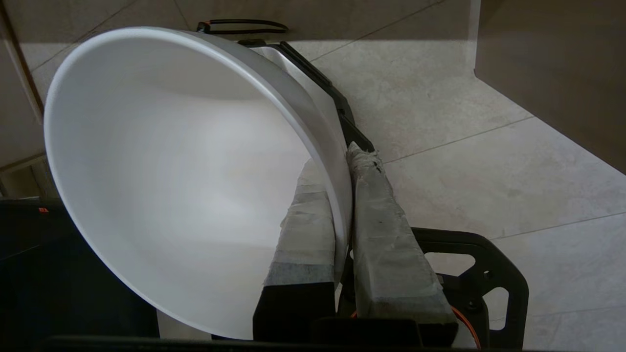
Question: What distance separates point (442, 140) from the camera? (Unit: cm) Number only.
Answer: 84.9

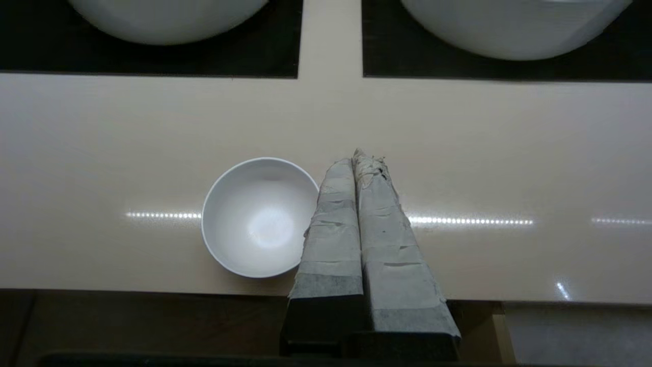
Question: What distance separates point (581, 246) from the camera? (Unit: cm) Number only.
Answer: 35.5

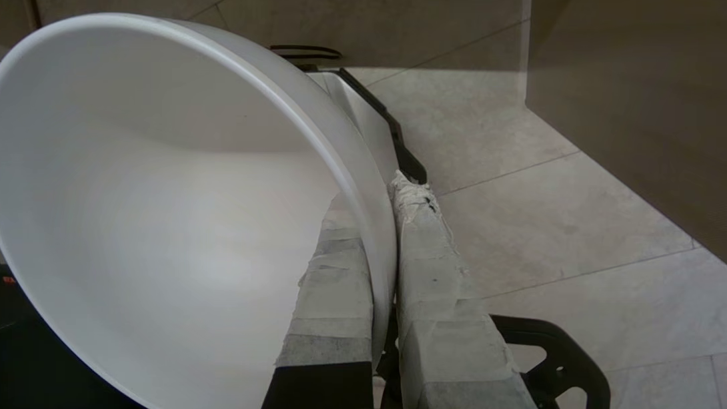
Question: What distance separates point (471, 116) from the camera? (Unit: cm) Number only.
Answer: 109.6

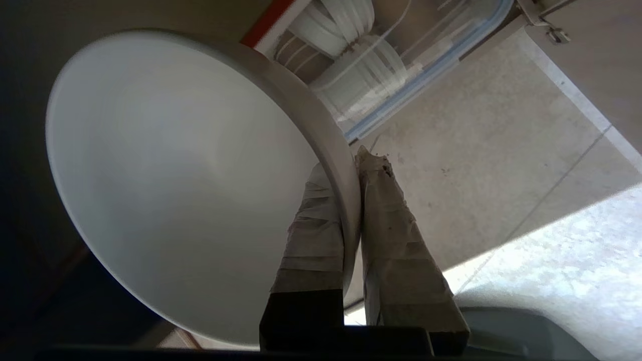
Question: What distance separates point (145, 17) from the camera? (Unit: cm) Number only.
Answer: 23.4

